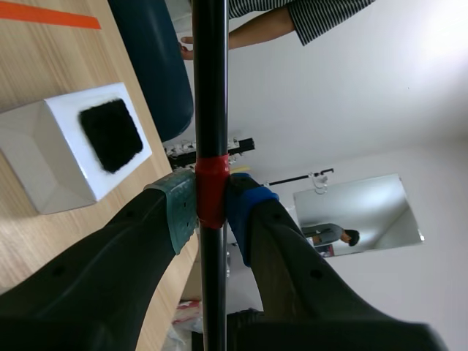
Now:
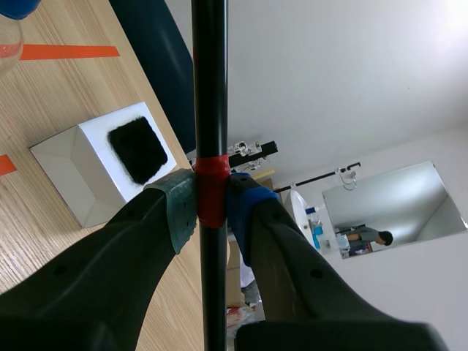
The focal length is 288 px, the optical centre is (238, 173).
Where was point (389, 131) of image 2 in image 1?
[363, 142]
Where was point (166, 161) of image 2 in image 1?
[141, 149]
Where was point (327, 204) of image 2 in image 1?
[296, 205]
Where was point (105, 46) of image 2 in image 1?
[85, 16]
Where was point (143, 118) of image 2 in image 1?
[121, 100]
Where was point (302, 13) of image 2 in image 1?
hidden
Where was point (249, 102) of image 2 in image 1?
[232, 96]
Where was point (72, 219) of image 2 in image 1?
[28, 203]
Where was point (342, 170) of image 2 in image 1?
[315, 174]
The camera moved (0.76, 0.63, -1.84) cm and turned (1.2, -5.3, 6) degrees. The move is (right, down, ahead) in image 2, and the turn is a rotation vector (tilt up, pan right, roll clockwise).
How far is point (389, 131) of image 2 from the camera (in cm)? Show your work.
In image 1: (363, 142)
Lens distortion: small
Corrected for the turn = (363, 142) rotated by (-1.2, 5.3, -6) degrees = (392, 132)
Disparity in x = 392 − 389 = 3 px, too small to triangulate
Estimated depth ≈ 242.6 cm
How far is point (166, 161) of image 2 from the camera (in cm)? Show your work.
In image 1: (141, 149)
Lens distortion: small
Corrected for the turn = (141, 149) rotated by (-1.2, 5.3, -6) degrees = (168, 164)
Disparity in y = 164 − 161 = 3 px, too small to triangulate
Estimated depth ≈ 43.5 cm
